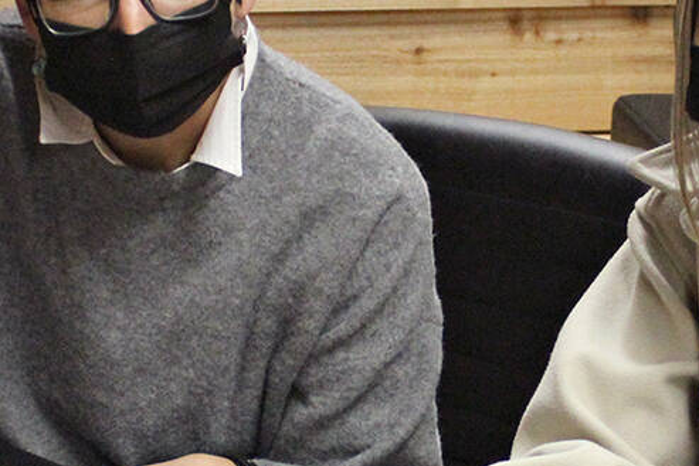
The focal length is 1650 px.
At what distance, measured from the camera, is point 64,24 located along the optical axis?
161cm

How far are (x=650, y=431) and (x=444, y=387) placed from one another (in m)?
0.64

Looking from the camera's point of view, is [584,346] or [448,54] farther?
[448,54]

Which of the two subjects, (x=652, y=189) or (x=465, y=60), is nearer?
(x=652, y=189)

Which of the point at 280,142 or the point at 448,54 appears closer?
the point at 280,142

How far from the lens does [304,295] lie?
1702 mm

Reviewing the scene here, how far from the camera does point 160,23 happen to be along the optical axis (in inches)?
62.4

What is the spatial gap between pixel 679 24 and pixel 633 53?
230 cm

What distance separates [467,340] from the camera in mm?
1995

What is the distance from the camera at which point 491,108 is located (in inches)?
142

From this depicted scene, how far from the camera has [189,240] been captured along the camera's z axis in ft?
5.65

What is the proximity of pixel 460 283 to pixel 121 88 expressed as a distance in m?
0.56

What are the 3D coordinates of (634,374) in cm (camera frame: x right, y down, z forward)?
(25, 12, 141)

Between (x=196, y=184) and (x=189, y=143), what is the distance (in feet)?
0.18

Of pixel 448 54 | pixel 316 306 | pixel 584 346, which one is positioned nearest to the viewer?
pixel 584 346

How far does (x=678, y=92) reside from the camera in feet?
4.43

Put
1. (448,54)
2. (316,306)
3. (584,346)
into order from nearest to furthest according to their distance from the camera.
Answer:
(584,346) → (316,306) → (448,54)

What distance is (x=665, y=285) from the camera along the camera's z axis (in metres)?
1.41

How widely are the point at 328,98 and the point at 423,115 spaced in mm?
275

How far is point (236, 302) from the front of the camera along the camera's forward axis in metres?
1.72

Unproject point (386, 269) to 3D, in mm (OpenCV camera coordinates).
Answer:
(38, 38, 1699)

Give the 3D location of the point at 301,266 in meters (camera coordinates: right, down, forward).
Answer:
(-0.05, 0.04, 1.70)

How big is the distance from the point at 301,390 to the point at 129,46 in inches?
15.8
